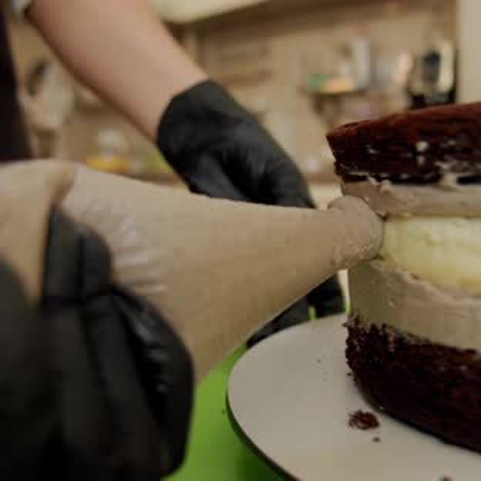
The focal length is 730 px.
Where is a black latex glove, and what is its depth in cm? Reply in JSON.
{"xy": [238, 173], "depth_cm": 43.5}
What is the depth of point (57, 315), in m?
0.15
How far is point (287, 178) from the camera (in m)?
0.41
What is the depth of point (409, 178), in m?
0.25
